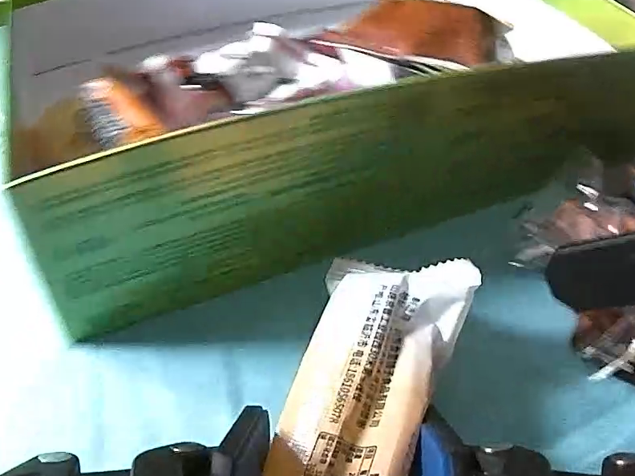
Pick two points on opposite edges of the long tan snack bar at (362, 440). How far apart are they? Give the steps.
Physical span ≈ 3.4 cm
Edges: (284, 405), (411, 462)
Span in the image = √((411 - 284)² + (462 - 405)²) = 139 px
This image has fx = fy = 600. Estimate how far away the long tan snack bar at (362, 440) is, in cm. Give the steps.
Distance = focal length × physical span / span in the image = 600 × 3.4 / 139 = 14.7 cm
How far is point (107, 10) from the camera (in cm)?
30.2
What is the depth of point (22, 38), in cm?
28.7
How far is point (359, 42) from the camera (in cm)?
23.6
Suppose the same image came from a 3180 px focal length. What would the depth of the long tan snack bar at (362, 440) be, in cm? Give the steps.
Distance = focal length × physical span / span in the image = 3180 × 3.4 / 139 = 77.8 cm
